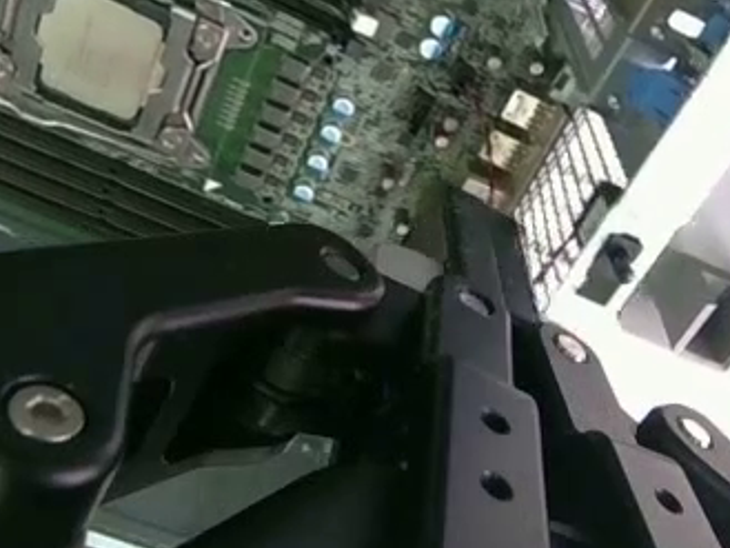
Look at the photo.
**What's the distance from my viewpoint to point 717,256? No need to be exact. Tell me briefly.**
Looking through the camera, point 717,256 is about 39 cm away.

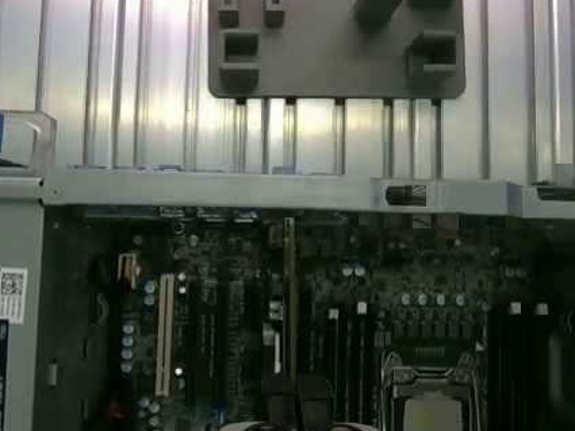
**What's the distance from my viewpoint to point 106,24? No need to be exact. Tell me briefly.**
Looking through the camera, point 106,24 is about 42 cm away.

